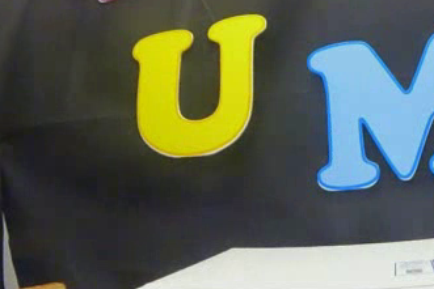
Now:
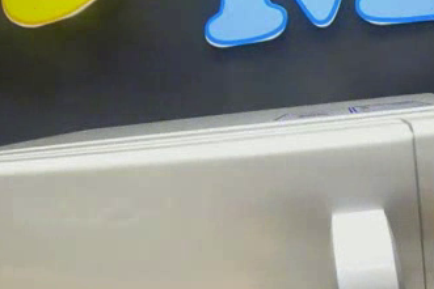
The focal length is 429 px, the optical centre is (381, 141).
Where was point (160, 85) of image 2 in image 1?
[284, 214]
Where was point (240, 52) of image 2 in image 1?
[344, 195]
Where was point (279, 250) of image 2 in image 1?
out of view
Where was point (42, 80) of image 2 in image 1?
[180, 198]
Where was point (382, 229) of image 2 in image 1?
out of view
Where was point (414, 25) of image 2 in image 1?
out of view
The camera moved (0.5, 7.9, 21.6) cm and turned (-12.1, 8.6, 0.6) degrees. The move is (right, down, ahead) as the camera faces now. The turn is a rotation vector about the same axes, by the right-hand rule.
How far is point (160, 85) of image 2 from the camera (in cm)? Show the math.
Same point in image 1: (284, 214)
Lens distortion: too large to triangulate
Depth by eye ~ 50.2 cm
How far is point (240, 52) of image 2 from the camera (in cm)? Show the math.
Same point in image 1: (344, 195)
Lens distortion: too large to triangulate
Depth by eye ~ 50.5 cm
